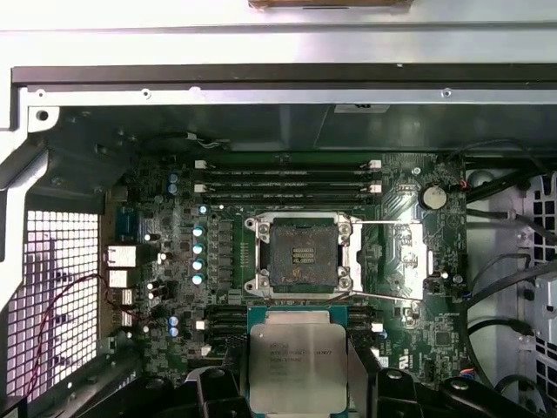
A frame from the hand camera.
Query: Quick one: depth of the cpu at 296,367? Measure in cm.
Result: 15.1 centimeters.
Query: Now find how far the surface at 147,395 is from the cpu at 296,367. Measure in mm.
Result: 73 millimeters.
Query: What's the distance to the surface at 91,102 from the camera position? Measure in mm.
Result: 160 millimeters.
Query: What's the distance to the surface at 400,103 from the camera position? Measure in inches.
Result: 6.2 inches.
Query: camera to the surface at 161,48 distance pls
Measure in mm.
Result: 320 millimeters.
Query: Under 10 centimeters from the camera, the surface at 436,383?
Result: No.
